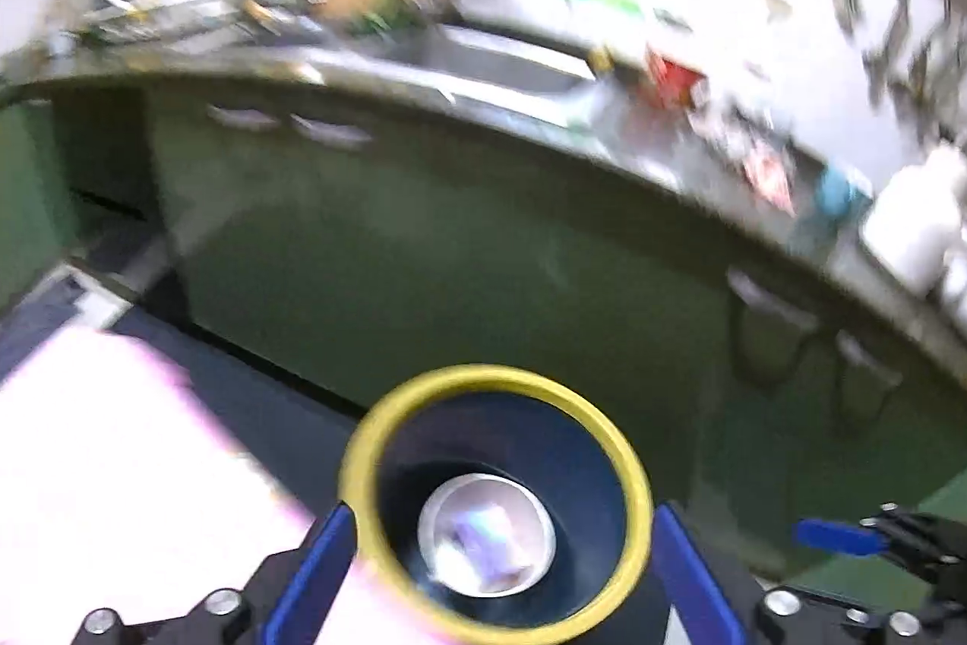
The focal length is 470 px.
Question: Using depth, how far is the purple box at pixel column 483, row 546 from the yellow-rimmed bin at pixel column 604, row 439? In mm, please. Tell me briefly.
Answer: Around 160 mm, point to point.

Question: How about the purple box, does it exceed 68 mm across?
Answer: Nope

